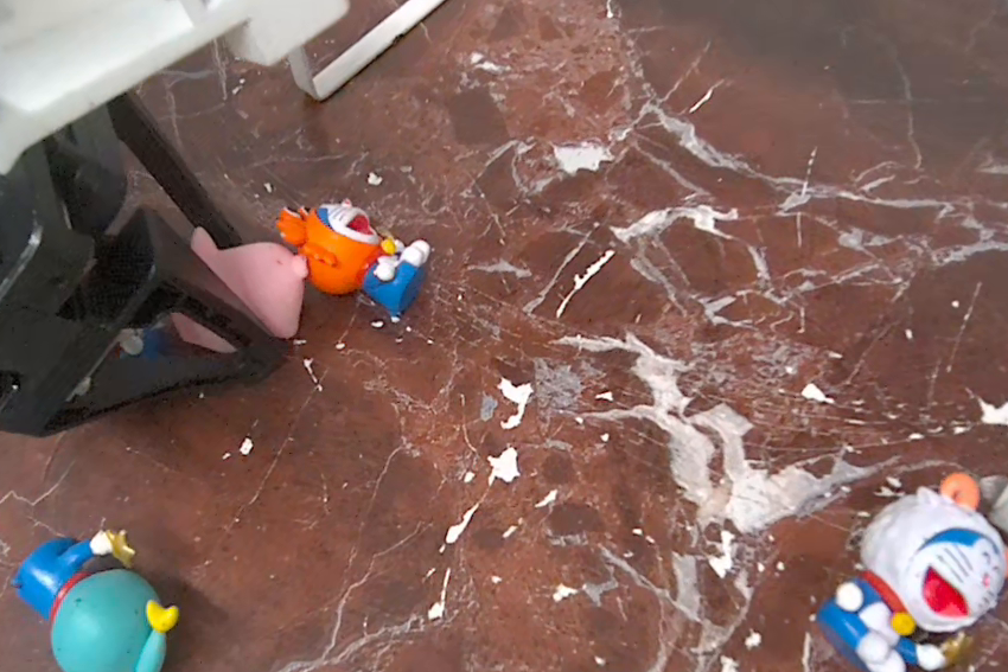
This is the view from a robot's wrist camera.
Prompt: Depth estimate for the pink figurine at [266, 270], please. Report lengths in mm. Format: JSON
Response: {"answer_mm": 263}

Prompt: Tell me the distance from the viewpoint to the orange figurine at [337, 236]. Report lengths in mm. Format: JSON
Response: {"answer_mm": 260}

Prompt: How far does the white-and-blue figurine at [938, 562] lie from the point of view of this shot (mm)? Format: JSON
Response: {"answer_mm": 185}

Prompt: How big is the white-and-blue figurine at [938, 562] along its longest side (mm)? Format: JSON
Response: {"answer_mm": 50}

